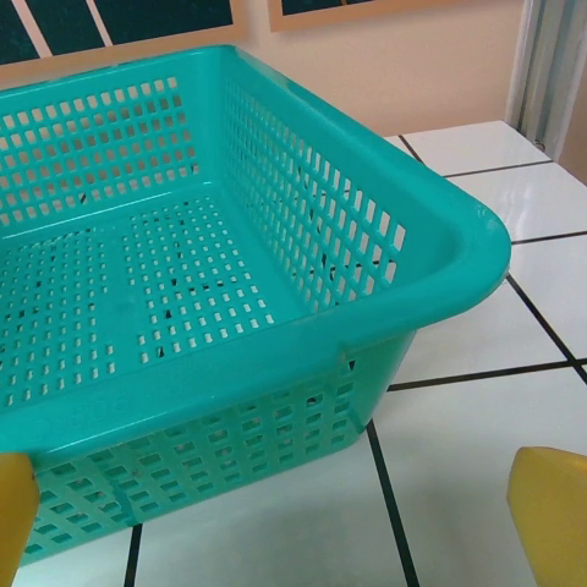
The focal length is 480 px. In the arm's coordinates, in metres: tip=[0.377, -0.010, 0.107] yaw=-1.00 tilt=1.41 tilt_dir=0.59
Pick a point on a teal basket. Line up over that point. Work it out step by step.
Teal basket: at (237, 355)
Where the gripper would land: below the picture
Gap right in the picture: about -0.006 m
Gap up in the picture: about 0.028 m
Picture right, in the arm's axes = (cos(yaw), sin(yaw)) = (cos(-1.00), sin(-1.00)) = (0.540, -0.841)
Picture up, in the arm's axes = (-sin(yaw), cos(yaw)) = (0.841, 0.540)
Move = gap right * picture right + gap up * picture up = -0.006 * (0.540, -0.841) + 0.028 * (0.841, 0.540) = (0.020, 0.020) m
New position = tip + move = (0.377, -0.010) + (0.020, 0.020) = (0.397, 0.010) m
Distance to move = sqrt(0.020^2 + 0.020^2) = 0.028 m
Already lined up (within 0.02 m)? 0.028 >= 0.02, so no
